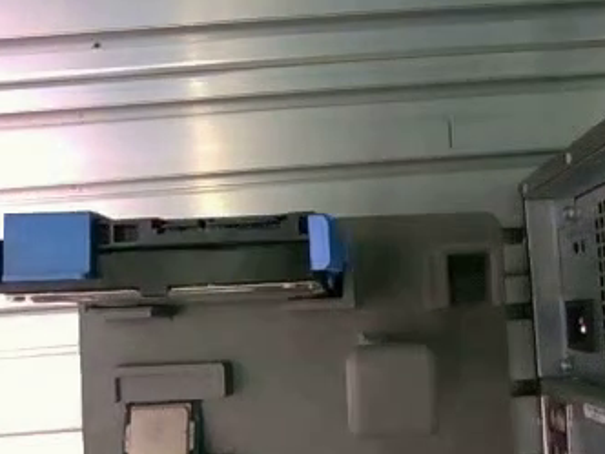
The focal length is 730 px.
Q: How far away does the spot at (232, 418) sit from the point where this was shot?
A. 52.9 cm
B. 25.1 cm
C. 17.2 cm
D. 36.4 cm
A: D
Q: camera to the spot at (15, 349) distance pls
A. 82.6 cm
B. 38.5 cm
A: B
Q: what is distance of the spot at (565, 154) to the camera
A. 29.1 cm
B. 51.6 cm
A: A
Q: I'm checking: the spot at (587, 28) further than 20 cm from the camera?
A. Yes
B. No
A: A
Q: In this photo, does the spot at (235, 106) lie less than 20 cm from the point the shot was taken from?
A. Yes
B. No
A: B
